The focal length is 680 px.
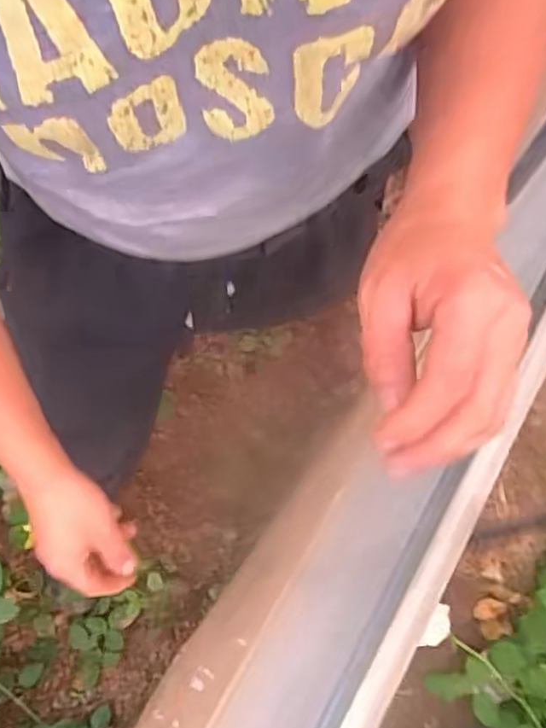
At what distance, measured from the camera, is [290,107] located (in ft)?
1.096

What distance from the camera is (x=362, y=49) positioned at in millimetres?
307

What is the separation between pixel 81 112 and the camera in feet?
0.966

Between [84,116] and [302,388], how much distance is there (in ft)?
3.247

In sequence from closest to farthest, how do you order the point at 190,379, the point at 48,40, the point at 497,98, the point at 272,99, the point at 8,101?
1. the point at 48,40
2. the point at 8,101
3. the point at 272,99
4. the point at 497,98
5. the point at 190,379

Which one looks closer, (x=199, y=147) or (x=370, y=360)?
(x=370, y=360)

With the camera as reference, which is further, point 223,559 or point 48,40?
point 223,559

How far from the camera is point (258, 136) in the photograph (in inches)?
13.97

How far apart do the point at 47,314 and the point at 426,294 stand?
384 mm

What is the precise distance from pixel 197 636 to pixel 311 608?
0.869ft

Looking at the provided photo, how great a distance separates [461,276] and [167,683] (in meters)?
0.904

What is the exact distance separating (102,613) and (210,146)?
941 mm

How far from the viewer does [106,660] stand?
40.92 inches

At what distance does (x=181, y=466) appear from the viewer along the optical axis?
3.995ft

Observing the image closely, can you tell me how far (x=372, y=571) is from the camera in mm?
804

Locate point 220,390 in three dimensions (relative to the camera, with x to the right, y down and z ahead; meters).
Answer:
(-0.102, 0.053, 1.281)

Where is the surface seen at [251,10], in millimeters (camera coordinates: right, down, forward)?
(-10, -134, 279)

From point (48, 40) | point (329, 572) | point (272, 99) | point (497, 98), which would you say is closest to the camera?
point (48, 40)

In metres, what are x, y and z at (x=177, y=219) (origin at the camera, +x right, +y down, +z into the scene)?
(-0.060, -0.086, 0.421)

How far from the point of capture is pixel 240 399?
1.271m

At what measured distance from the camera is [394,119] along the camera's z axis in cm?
48.0

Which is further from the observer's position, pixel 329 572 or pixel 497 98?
pixel 329 572

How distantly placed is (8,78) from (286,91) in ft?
0.396
